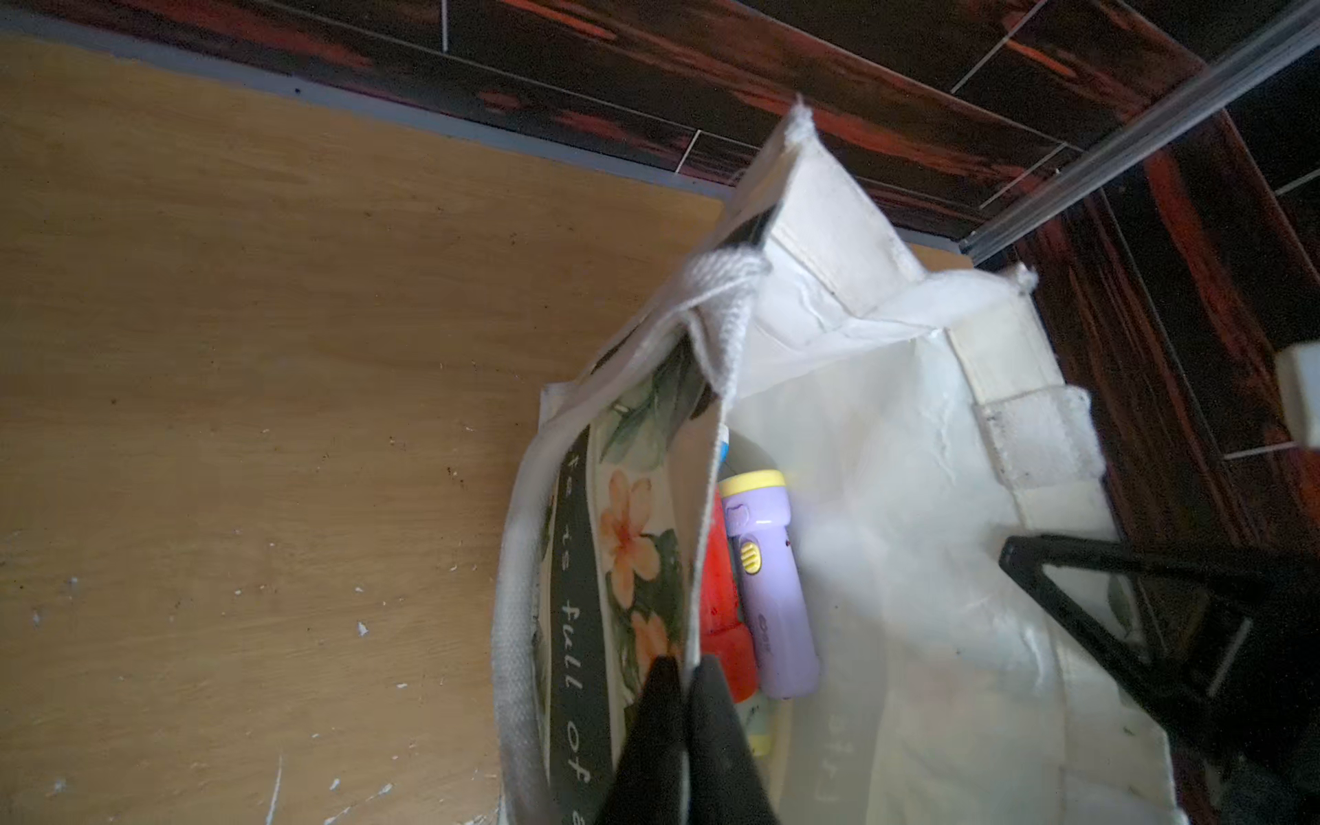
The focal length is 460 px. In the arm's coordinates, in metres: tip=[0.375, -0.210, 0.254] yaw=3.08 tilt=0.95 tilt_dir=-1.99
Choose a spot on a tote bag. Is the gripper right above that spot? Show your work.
Tote bag: pixel (878, 500)
Going straight down, the gripper lands at: (672, 676)
Gap right in the image ≈ 0.152 m
Gap up in the image ≈ 0.063 m
Image right, in the arm's axes = (cos(yaw), sin(yaw)) = (cos(3.08), sin(3.08)) = (-0.998, 0.062)
Image up, in the arm's axes = (-sin(yaw), cos(yaw)) = (-0.062, -0.998)
Move = gap right * image right + gap up * image up = 0.152 * (-0.998, 0.062) + 0.063 * (-0.062, -0.998) = (-0.156, -0.053) m
New position = tip + move = (0.375, -0.210) + (-0.156, -0.053) = (0.219, -0.263) m
Length of the move = sqrt((-0.156)^2 + (-0.053)^2) = 0.165 m
Lined up (within 0.02 m)? 0.165 >= 0.02, so no
